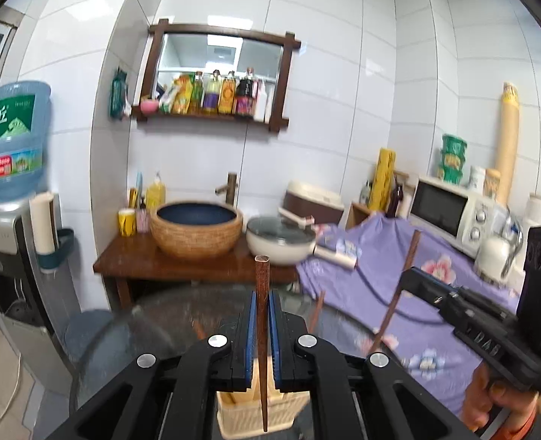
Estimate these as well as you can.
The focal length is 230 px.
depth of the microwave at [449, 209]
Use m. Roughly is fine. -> 0.80 meters or so.
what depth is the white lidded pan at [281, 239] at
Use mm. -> About 834 millimeters.
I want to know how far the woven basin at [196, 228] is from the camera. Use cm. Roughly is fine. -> The woven basin at [196, 228] sits about 75 centimeters away.
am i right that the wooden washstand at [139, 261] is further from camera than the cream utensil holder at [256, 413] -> Yes
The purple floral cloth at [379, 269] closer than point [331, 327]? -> No
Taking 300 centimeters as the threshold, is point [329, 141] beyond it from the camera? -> No
